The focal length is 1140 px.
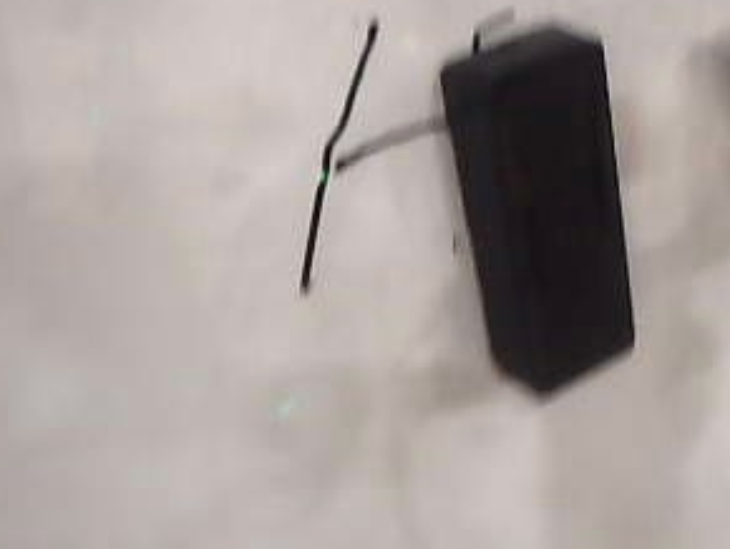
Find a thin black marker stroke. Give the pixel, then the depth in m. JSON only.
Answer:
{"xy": [320, 187], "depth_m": 0.366}

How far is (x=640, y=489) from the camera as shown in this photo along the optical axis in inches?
19.76

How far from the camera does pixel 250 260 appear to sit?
0.36m

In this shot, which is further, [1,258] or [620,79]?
[620,79]

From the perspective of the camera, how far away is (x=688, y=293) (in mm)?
471

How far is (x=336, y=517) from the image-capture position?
419 millimetres

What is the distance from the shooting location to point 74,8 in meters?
0.31

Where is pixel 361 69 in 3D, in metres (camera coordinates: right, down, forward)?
(-0.001, -0.063, 0.357)

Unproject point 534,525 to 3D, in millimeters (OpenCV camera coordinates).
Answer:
(71, 106, 475)

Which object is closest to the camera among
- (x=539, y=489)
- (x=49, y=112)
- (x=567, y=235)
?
(x=49, y=112)

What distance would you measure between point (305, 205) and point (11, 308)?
0.297 feet

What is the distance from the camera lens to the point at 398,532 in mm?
437

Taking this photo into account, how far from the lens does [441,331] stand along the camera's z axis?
412mm

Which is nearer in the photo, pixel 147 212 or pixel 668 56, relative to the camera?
pixel 147 212

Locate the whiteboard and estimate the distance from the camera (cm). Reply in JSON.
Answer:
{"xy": [39, 436], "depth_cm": 35.1}

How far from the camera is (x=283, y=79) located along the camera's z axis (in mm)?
346

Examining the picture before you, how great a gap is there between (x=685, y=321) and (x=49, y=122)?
27.7 centimetres

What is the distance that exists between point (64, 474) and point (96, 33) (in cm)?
13.3
